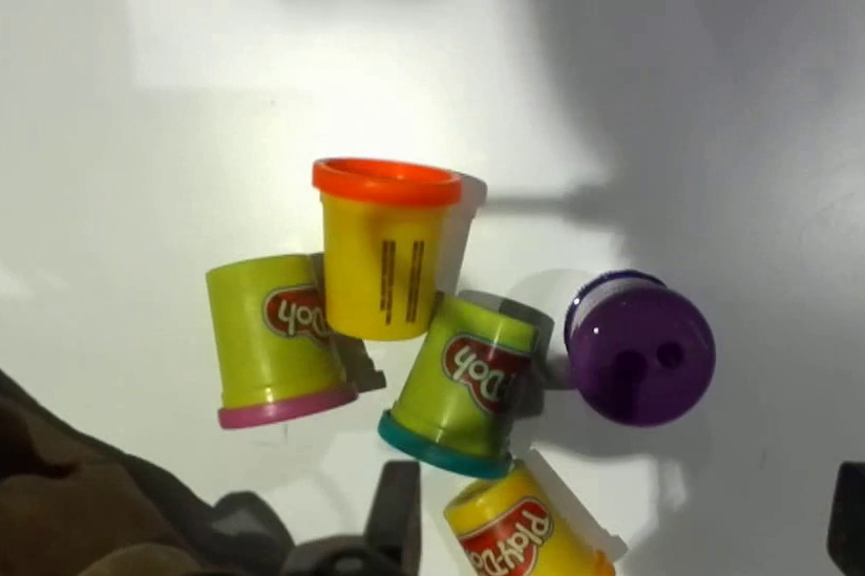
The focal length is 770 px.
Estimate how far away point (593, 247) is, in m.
0.29
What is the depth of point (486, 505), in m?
0.28
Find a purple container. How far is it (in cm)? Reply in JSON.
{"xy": [636, 328], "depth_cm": 24.2}
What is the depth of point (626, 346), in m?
0.24
